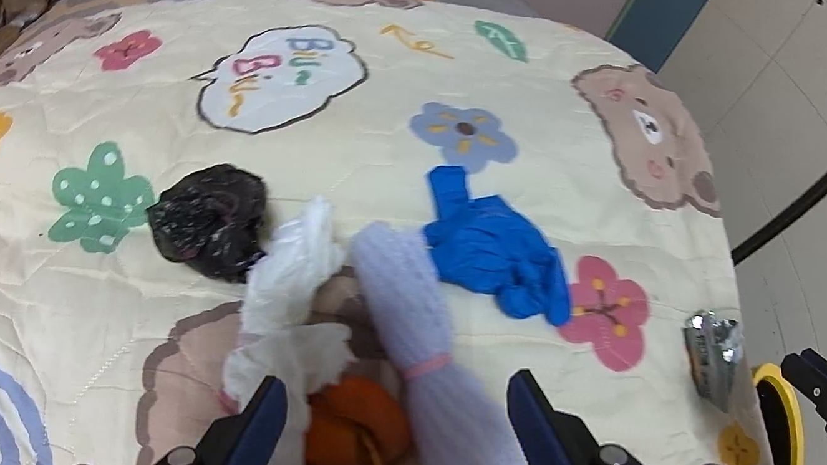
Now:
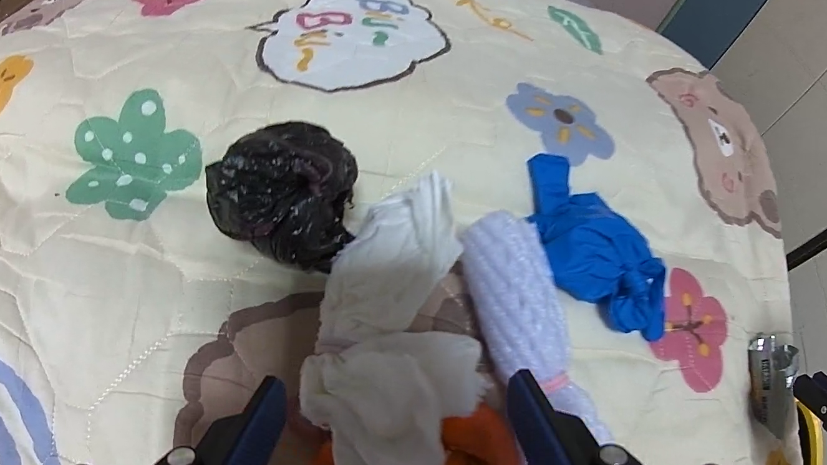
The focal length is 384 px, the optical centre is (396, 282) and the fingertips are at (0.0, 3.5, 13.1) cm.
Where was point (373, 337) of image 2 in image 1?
[274, 331]
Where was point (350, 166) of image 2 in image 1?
[258, 198]
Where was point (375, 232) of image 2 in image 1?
[276, 249]
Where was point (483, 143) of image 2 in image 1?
[385, 163]
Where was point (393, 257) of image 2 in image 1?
[285, 268]
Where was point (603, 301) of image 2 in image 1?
[497, 291]
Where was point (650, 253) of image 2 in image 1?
[547, 244]
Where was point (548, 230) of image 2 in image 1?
[442, 234]
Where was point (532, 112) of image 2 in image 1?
[434, 129]
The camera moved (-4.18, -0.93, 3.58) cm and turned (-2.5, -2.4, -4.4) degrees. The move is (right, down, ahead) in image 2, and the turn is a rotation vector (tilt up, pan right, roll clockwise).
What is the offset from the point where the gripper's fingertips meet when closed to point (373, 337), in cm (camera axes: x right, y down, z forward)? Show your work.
In image 1: (274, 331)
Lens distortion: small
Corrected for the turn = (274, 331) rotated by (2.5, 2.4, 4.4) degrees = (289, 305)
Disparity in x = 289 − 373 = -84 px
Pixels from centre = 289 − 396 = -107 px
Depth = (focal length × move right − pixels from centre × move ahead) ÷ disparity = (384 × (-4.18) − (-107) × 3.58) ÷ (-84) = (-1605.12 − (-383.06)) ÷ (-84) = -1222.06 ÷ (-84) = 14.5 cm
Right of the camera = (x − centre x) × depth ÷ focal length = (373 − 396) × 14.5 ÷ 384 = -0.9 cm
Down from the camera = (y − centre y) × depth ÷ focal length = (337 − 282) × 14.5 ÷ 384 = 2.1 cm
From the fingertips = (right, down, depth) − fingertips = (-0.9, 2.1, 14.5) − (0.0, 3.5, 13.1) = (-0.9, -1.4, 1.4) cm
Between the fingers? no
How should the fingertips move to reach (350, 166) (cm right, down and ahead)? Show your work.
In image 1: (258, 198)
Lens distortion: too large to triangulate
Estimated depth ≈ 15.4 cm
Right of the camera ≈ -1.9 cm
Down from the camera ≈ -4.8 cm
From the fingertips = (right, down, depth) − fingertips = (-1.9, -4.8, 15.4) − (0.0, 3.5, 13.1) = (-1.9, -8.3, 2.3) cm
Between the fingers? no
